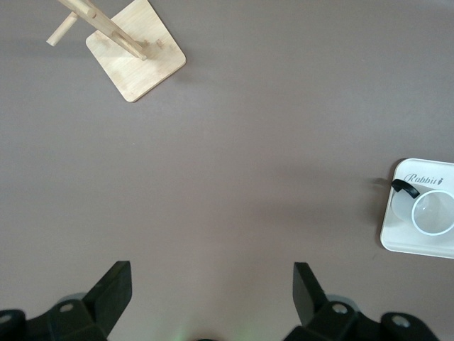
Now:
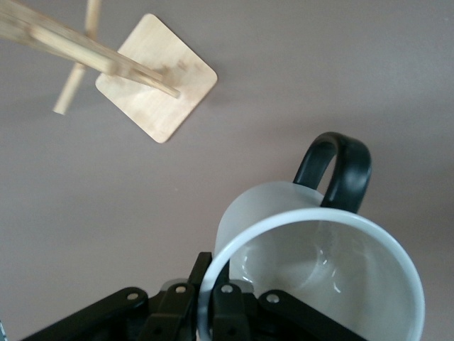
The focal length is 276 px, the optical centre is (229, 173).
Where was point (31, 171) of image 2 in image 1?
[11, 100]
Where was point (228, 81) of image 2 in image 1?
[193, 65]
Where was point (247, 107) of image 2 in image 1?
[204, 90]
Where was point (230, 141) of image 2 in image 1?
[186, 113]
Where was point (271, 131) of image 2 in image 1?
[219, 113]
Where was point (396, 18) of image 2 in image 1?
[329, 50]
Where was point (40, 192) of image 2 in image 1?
[15, 120]
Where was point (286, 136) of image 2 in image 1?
[230, 120]
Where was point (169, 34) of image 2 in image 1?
[154, 17]
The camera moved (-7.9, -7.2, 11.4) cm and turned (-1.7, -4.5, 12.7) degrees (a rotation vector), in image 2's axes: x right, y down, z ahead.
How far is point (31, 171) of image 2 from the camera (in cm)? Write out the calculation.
Match in image 1: (11, 100)
Lens distortion: small
With the camera's turn undone = (11, 100) rotated by (1.7, 4.5, -12.7) degrees = (32, 141)
Shift in y = 141 − 171 = -30 px
Pixels from centre = 141 − 173 = -32 px
Depth = (focal length × move down − pixels from centre × move ahead) ÷ shift = (276 × (-7.2) − (-32) × 11.4) ÷ (-30) = (-1987.2 − (-364.8)) ÷ (-30) = -1622.4 ÷ (-30) = 54.1 cm
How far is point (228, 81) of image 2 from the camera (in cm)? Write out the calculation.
Match in image 1: (193, 65)
Lens distortion: small
With the camera's turn undone = (193, 65) rotated by (1.7, 4.5, -12.7) degrees = (191, 65)
Shift in x = 191 − 228 = -37 px
Pixels from centre = 191 − 229 = -38 px
Depth = (focal length × move right − pixels from centre × move ahead) ÷ shift = (276 × (-7.9) − (-38) × 11.4) ÷ (-37) = (-2180.4 − (-433.2)) ÷ (-37) = -1747.2 ÷ (-37) = 47.2 cm
